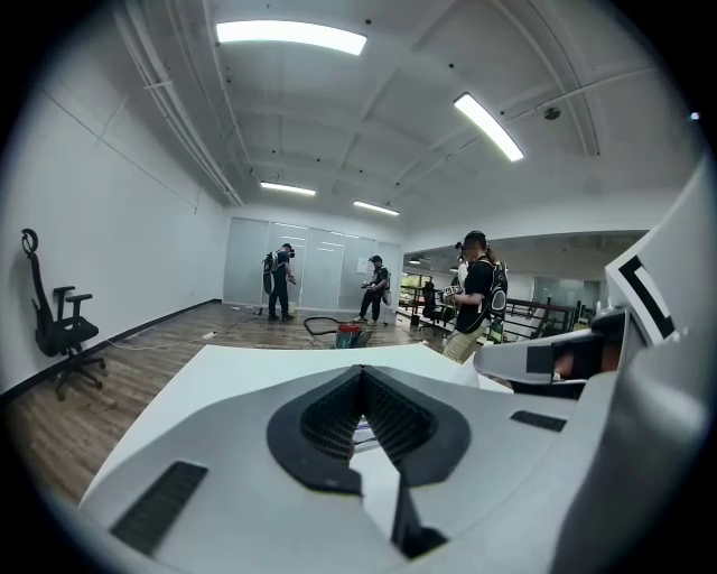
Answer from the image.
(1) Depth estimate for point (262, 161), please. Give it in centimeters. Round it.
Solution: Around 301 cm.
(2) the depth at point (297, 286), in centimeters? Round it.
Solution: Roughly 443 cm.
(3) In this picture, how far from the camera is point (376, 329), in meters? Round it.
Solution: Looks like 3.60 m.
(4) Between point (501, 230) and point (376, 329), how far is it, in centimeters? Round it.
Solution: Close to 316 cm.
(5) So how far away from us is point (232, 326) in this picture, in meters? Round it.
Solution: The depth is 2.37 m.
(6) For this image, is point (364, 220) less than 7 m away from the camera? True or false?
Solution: true
